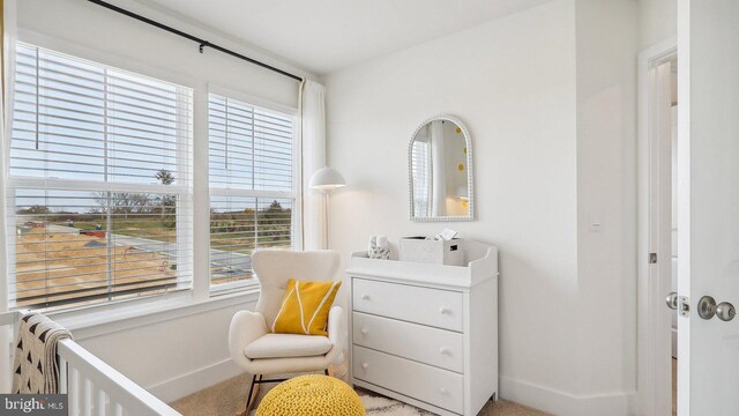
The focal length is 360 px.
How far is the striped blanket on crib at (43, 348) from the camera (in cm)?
123.0
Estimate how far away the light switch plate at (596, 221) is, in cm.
209.4
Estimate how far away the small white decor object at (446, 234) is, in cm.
235.2
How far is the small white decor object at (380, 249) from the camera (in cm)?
258.4
